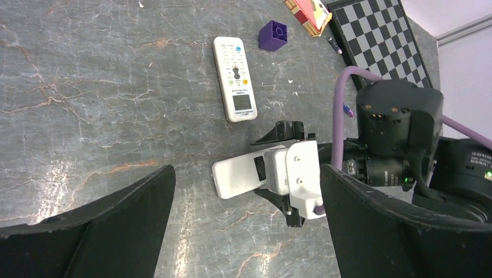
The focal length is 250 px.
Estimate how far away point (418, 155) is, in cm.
23.0
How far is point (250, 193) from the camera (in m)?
0.392
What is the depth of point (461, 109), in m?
0.757
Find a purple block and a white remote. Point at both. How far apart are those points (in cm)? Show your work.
Purple block: pixel (272, 37), depth ≈ 40.1 cm
White remote: pixel (234, 79), depth ≈ 37.6 cm
Gap in the image plane ≈ 9.4 cm
Depth gap = 40.1 - 37.6 = 2.5 cm
Straight-line distance = √(gap in the image plane² + depth gap²) = √(9.4² + 2.5²) = 9.7 cm
